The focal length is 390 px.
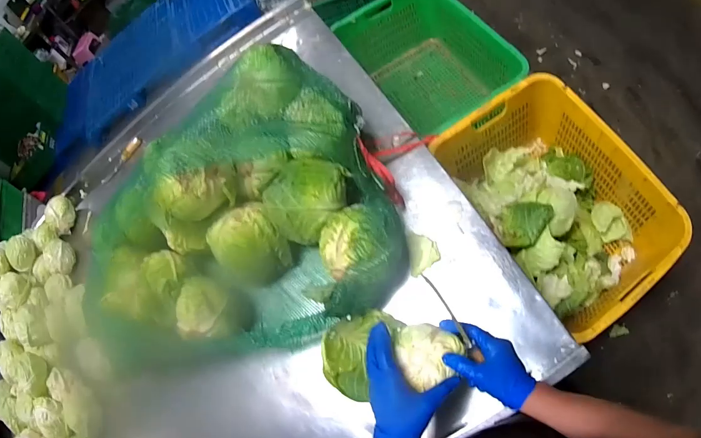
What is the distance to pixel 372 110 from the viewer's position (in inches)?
31.00

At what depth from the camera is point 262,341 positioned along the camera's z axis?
0.573 metres

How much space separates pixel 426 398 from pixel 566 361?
22.2 centimetres

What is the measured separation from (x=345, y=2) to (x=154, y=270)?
162.4cm

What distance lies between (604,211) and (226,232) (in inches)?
36.56

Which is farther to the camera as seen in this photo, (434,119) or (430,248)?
(434,119)

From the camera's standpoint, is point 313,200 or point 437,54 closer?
point 313,200

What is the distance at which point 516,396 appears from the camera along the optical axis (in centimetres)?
41.3

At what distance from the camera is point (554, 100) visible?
0.893m

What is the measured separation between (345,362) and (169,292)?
331 millimetres

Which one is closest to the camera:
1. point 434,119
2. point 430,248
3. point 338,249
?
point 338,249

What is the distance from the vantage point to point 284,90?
2.148 feet

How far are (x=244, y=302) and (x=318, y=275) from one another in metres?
0.147

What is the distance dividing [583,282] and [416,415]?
1.937 feet

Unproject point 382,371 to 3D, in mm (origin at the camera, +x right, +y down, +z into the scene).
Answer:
(34, 193, 459)

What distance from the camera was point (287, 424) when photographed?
621 mm

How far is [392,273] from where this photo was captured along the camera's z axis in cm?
63.5

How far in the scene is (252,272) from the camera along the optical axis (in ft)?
2.199

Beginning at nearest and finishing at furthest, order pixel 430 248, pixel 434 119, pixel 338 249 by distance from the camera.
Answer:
pixel 338 249 < pixel 430 248 < pixel 434 119

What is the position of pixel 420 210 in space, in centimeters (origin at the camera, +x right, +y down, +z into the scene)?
(12.3, -1.5, 67.3)

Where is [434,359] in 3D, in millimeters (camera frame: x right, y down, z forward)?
(102, 183, 468)

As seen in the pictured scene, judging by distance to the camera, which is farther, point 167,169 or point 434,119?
point 434,119

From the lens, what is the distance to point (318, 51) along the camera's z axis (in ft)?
2.904
